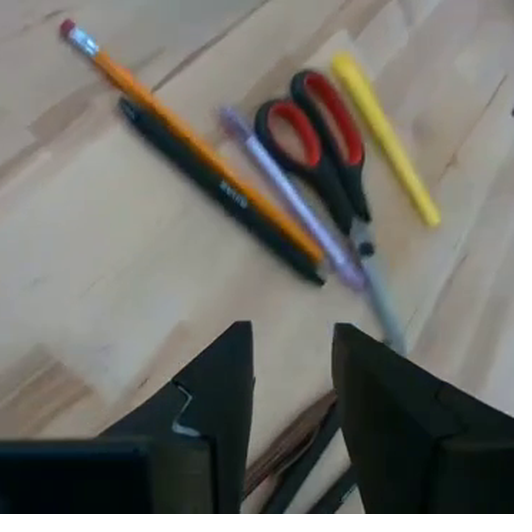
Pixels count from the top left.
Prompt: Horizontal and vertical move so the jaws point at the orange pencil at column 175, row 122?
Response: left: 50 millimeters and up: 41 millimeters

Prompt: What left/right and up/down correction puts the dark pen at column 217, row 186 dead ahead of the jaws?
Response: left: 29 millimeters and up: 8 millimeters

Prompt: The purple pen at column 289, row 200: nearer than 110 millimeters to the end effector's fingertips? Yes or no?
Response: no

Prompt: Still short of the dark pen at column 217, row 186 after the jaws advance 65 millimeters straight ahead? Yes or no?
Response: yes

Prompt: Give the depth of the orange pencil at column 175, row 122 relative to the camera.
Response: 243 millimeters

